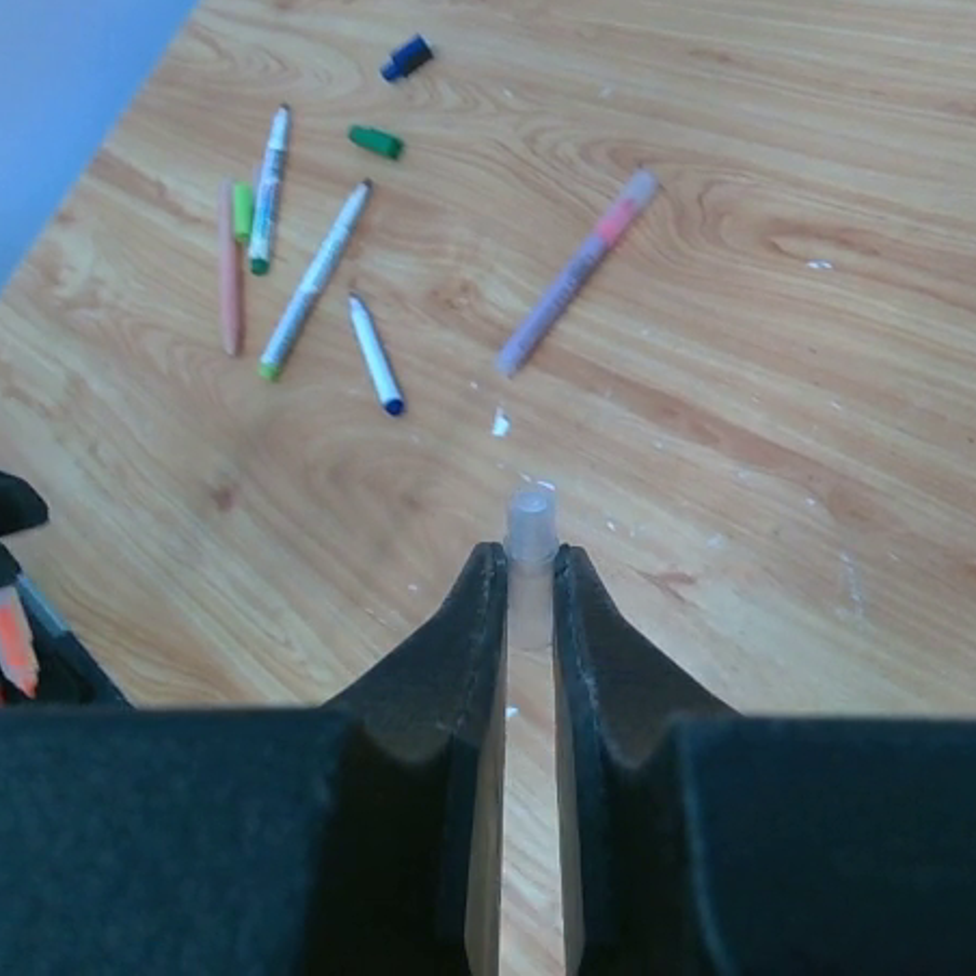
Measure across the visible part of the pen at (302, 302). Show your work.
Actual span: about 13.2 cm
Edge pixels: (263, 377), (367, 180)
Span in the image = sqrt((367 - 263)^2 + (377 - 180)^2) = 223 px
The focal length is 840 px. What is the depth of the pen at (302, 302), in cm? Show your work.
Distance = focal length * actual span / span in the image = 840 * 13.2 / 223 = 49.7 cm
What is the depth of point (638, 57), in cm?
44.5
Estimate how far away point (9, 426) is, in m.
0.583
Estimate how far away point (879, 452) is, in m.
0.321
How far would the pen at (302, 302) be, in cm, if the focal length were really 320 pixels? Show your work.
Distance = focal length * actual span / span in the image = 320 * 13.2 / 223 = 18.9 cm
